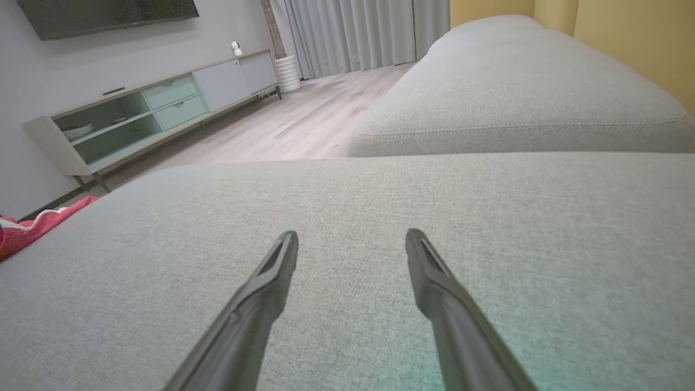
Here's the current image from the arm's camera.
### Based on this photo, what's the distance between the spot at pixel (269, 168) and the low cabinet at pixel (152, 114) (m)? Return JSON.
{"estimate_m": 2.033}

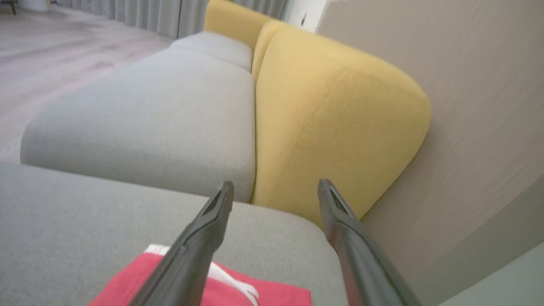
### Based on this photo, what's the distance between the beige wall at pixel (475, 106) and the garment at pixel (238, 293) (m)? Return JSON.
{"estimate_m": 0.526}

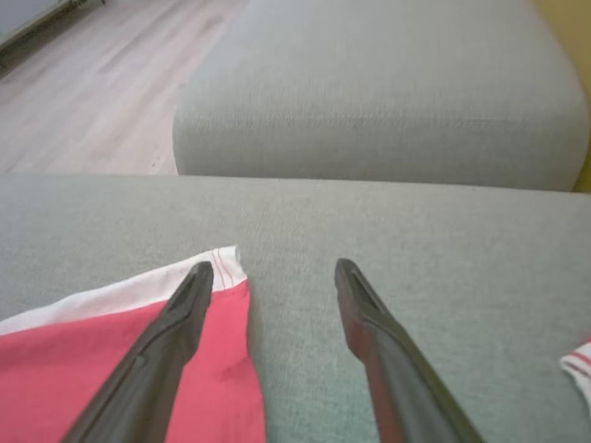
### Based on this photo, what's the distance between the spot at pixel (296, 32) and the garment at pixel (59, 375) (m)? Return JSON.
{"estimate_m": 0.525}

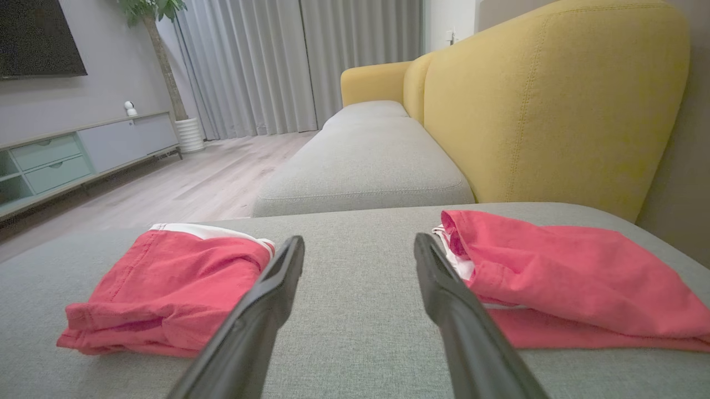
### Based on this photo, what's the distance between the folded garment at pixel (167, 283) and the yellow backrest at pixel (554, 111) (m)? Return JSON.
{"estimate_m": 0.631}

